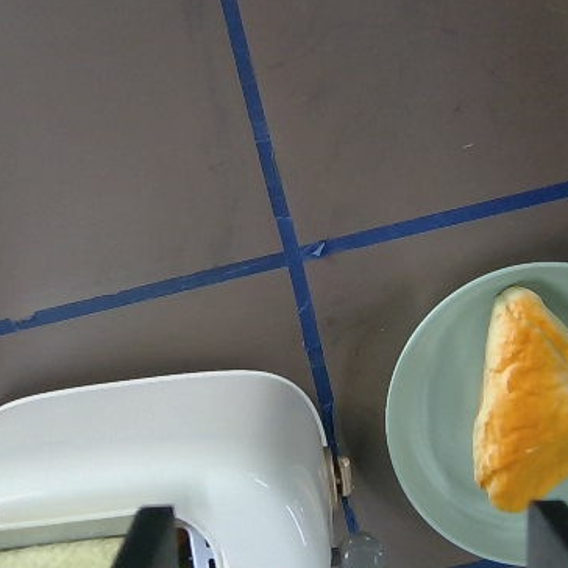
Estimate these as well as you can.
**What advance is still needed to bring the fingertips level with the toaster seen at column 105, row 472?
A: 16 centimeters
B: 10 centimeters
C: 26 centimeters
D: 42 centimeters**
A

**Left of the end effector or right of it, where's the toaster seen at column 105, row 472?
A: right
B: left**
B

